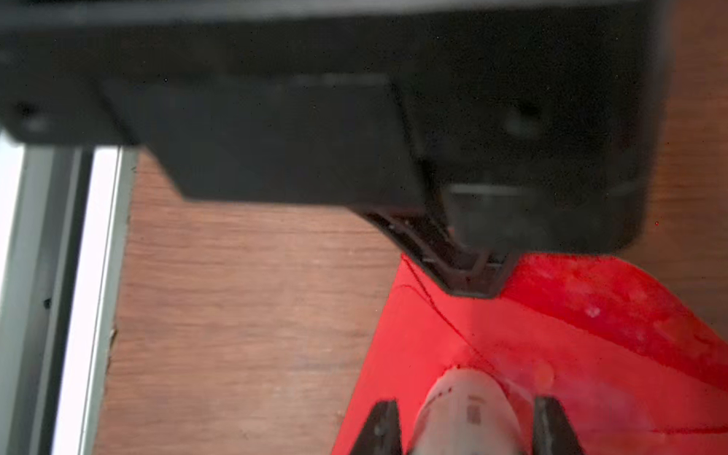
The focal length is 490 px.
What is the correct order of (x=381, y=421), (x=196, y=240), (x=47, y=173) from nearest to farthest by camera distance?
(x=381, y=421), (x=196, y=240), (x=47, y=173)

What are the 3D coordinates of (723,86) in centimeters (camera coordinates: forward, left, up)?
(12.2, -10.4, 3.8)

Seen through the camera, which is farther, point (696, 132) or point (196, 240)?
point (196, 240)

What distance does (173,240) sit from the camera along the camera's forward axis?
16.4 centimetres

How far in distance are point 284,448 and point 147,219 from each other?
0.244ft

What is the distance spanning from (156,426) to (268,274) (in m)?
0.047

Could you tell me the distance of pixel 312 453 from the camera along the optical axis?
0.149 meters

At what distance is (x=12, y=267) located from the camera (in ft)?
0.588

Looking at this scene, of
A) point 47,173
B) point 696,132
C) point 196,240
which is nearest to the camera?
point 696,132

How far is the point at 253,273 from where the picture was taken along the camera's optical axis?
15.7 cm

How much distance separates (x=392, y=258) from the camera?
14.7 centimetres

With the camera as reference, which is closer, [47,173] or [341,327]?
[341,327]

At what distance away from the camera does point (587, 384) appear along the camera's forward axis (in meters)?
0.128

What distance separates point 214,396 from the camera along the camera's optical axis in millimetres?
157

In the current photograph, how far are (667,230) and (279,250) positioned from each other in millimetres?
112

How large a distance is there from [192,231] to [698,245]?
0.482 ft

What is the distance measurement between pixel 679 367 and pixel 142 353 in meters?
0.150

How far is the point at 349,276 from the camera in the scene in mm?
150

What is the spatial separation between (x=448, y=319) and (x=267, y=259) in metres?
0.056

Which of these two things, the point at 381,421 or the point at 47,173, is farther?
the point at 47,173

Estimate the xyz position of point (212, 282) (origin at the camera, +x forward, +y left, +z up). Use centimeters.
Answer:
(16.0, 4.2, -1.3)

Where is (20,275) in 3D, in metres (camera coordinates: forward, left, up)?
(0.181, 0.102, -0.011)

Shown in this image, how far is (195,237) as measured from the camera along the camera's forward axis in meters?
0.162
